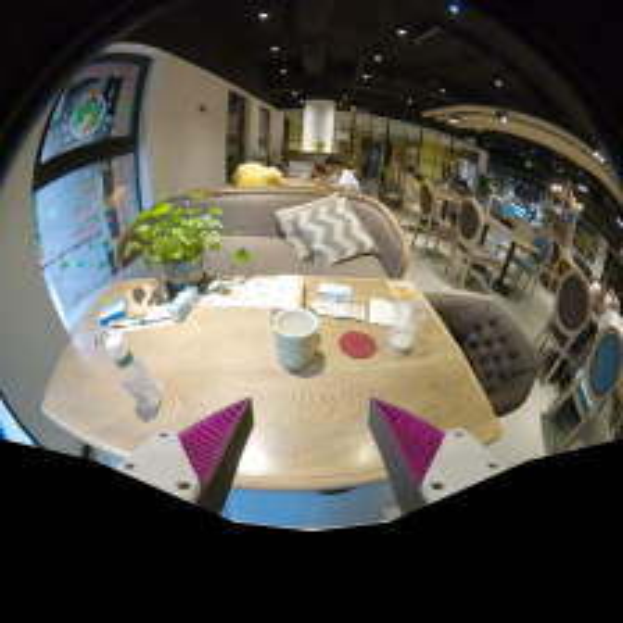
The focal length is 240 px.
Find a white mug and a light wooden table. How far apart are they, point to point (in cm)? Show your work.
White mug: at (296, 340), depth ≈ 43.5 cm
Light wooden table: at (265, 404), depth ≈ 41.9 cm
Gap across the image ≈ 13.2 cm
Depth gap = 43.5 - 41.9 = 1.6 cm
Total distance = sqrt(gap across the image^2 + depth gap^2) = sqrt(13.2^2 + 1.6^2) = 13.3 cm
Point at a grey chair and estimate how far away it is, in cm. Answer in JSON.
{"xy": [499, 349], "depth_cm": 73.1}
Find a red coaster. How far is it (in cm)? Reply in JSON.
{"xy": [357, 346], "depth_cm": 55.6}
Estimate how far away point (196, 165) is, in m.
2.118
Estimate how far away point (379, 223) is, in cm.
141.6
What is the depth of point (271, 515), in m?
0.730
